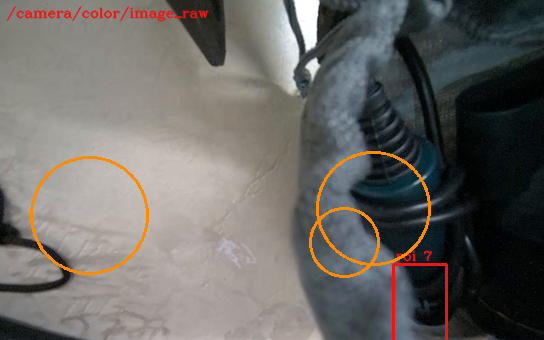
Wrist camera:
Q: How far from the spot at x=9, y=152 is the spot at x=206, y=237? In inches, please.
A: 3.8 in
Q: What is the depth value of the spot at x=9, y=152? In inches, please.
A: 4.1 in
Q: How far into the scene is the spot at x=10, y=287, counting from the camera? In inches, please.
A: 4.3 in
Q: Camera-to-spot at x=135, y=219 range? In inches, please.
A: 4.7 in
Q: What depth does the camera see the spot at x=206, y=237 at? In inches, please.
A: 5.1 in
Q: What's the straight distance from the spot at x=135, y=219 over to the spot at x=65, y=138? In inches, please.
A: 1.9 in
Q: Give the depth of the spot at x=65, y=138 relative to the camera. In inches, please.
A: 4.3 in
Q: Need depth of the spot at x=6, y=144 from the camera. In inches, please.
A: 4.1 in
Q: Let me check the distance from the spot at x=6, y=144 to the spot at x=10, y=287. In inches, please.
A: 2.6 in
